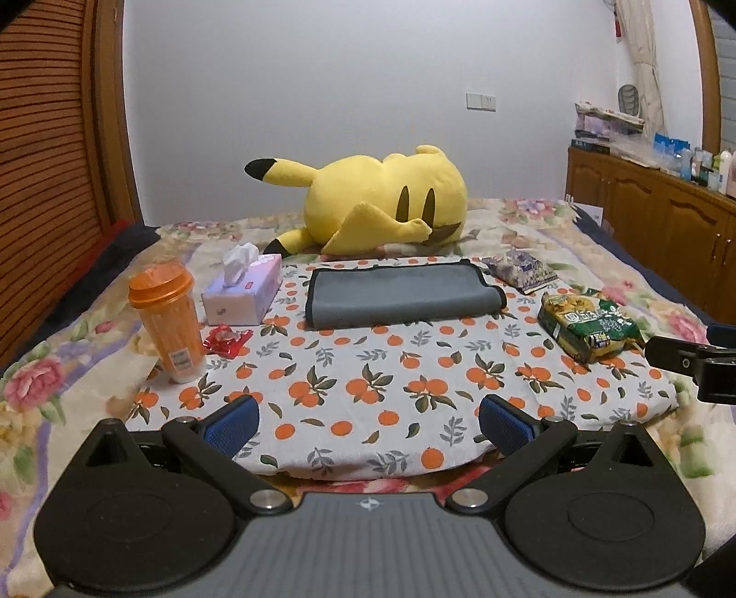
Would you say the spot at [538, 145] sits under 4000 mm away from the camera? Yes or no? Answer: Yes
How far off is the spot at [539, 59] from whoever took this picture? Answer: 1348 mm
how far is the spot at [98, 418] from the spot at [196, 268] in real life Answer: 466 mm
